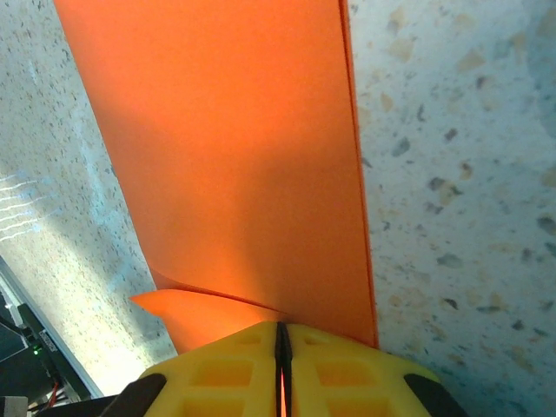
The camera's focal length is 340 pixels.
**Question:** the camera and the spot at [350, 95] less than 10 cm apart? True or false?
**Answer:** True.

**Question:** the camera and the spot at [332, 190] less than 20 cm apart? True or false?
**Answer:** True.

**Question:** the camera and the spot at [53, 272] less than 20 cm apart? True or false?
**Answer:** False.

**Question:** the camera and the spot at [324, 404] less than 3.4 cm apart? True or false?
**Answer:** False.

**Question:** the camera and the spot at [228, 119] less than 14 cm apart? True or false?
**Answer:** True.

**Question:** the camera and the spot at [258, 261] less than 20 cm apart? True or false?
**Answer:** True.

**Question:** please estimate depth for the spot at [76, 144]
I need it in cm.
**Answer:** 14.9 cm.

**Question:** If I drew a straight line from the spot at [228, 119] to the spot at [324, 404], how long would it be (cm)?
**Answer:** 6.3 cm.

